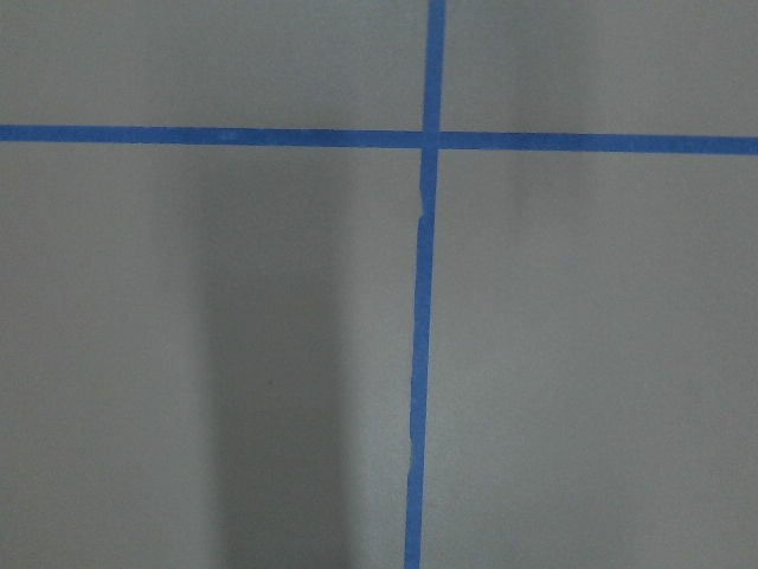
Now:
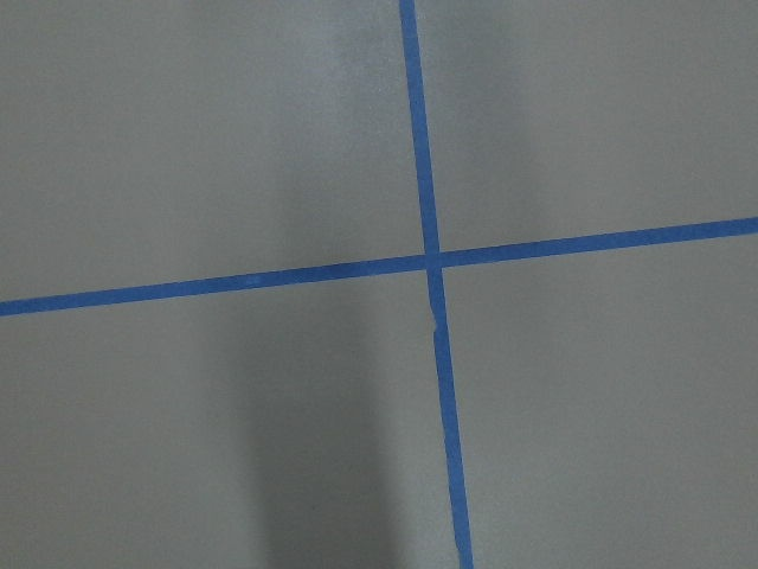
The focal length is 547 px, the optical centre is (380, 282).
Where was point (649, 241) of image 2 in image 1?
[669, 149]
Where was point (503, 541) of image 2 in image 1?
[458, 437]
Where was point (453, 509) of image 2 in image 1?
[412, 400]
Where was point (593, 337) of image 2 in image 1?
[588, 246]
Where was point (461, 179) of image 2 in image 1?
[475, 49]
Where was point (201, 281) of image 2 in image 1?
[171, 128]
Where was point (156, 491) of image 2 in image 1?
[109, 346]
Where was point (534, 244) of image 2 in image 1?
[544, 136]
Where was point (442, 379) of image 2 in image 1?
[420, 270]
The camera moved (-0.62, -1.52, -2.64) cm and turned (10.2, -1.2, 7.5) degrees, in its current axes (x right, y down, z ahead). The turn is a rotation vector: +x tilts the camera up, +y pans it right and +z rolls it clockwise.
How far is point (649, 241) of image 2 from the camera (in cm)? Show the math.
Match in image 1: (669, 149)
Lens distortion: small
Without the rotation = (669, 149) rotated by (-10.2, 1.2, -7.5) degrees = (661, 212)
Disparity in y = 212 - 241 = -29 px
Pixels from centre = 212 - 282 = -70 px
Depth = (focal length * move down - pixels from centre * move ahead) / disparity = (547 * (-1.52) - (-70) * (-2.64)) / (-29) = (-831.44 - 184.8) / (-29) = -1016.24 / (-29) = 35.0 cm
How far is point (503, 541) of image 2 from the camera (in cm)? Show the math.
Match in image 1: (458, 437)
Lens distortion: small
Without the rotation = (458, 437) rotated by (-10.2, 1.2, -7.5) degrees = (503, 536)
Disparity in y = 536 - 541 = -5 px, too small to triangulate
Estimated depth ~ 34.6 cm
